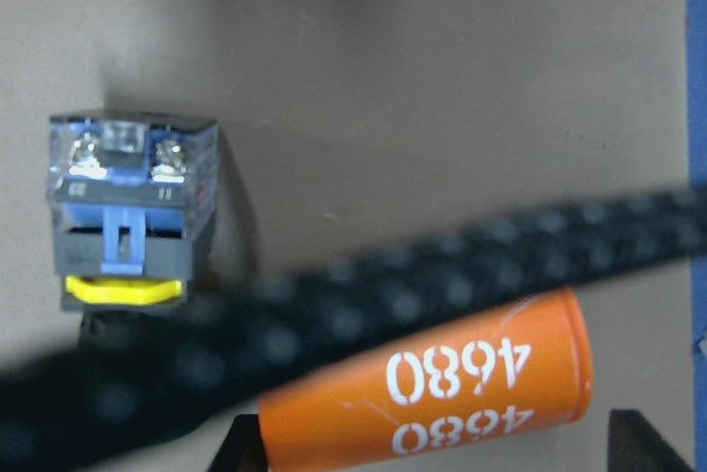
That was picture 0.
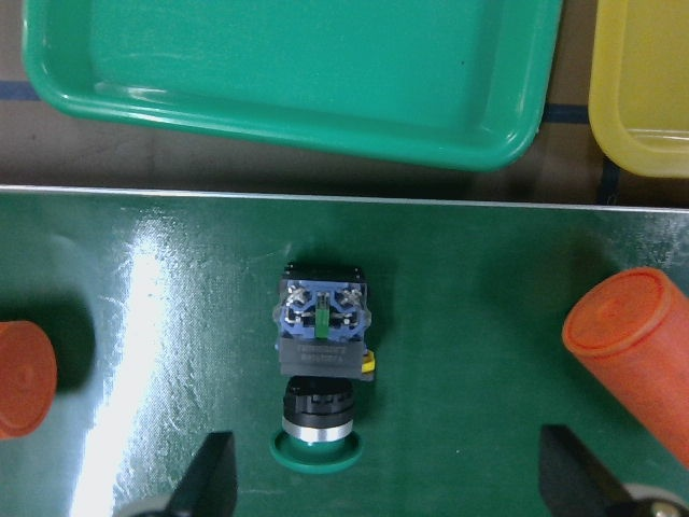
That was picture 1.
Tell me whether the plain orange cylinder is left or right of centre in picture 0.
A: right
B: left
A
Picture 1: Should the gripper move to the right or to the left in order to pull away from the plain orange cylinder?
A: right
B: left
A
